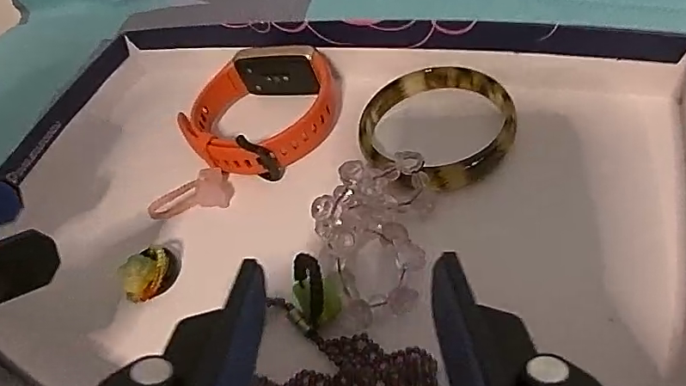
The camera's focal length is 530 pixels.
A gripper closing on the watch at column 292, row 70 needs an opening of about 67 millimeters.
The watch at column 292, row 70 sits 233 millimeters from the camera.
